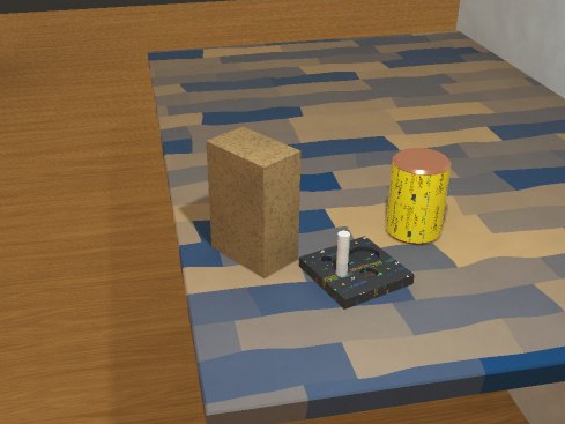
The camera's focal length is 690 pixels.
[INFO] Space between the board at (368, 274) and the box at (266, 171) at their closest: 1cm
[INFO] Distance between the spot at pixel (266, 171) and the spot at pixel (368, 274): 19cm
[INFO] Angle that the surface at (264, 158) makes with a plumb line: 89°
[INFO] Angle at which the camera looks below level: 30°
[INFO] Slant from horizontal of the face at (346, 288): 0°
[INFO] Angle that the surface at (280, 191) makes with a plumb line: 0°
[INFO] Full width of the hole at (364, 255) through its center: 4cm
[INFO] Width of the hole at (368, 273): 2cm
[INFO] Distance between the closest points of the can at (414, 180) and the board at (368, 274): 4cm
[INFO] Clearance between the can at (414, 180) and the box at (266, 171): 14cm
